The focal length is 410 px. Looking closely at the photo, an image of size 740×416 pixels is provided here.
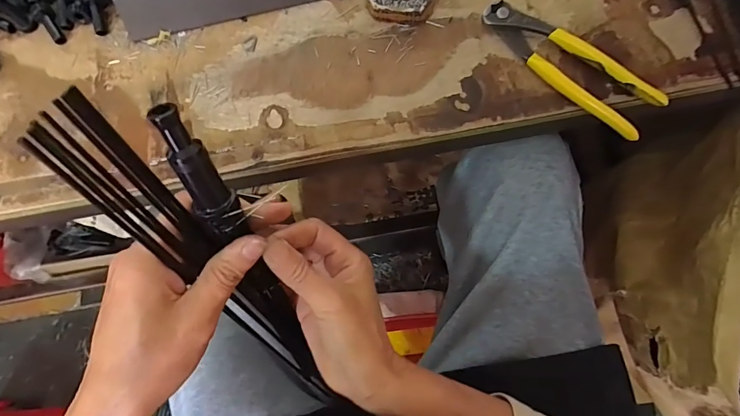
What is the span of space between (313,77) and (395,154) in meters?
0.693

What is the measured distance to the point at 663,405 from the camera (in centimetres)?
49.5

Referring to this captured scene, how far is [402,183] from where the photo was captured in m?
1.063

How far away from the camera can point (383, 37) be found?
1.216ft

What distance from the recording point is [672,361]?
1.332 ft

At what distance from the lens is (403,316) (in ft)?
3.191

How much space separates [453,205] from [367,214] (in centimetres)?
59.5

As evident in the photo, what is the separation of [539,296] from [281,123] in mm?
293

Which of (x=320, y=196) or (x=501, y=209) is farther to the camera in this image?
(x=320, y=196)

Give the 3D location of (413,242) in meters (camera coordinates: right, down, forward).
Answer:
(0.112, 0.088, 1.042)

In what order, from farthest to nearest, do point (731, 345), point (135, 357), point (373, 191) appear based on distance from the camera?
1. point (373, 191)
2. point (731, 345)
3. point (135, 357)

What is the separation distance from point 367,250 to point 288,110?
68.5cm

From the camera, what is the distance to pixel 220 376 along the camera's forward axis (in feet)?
1.330

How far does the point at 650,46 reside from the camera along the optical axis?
34.4cm

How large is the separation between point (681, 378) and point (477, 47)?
37.4 centimetres

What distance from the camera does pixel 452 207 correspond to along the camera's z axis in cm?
47.9

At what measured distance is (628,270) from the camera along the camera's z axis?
47.5cm

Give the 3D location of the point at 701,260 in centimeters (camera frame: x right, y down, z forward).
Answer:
(32.5, 5.2, 39.1)

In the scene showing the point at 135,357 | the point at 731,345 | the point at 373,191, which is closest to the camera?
the point at 135,357

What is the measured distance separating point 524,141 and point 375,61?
0.164m

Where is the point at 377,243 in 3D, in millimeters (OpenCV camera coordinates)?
(19, 88, 1016)

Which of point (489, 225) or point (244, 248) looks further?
point (489, 225)

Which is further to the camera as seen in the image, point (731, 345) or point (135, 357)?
point (731, 345)
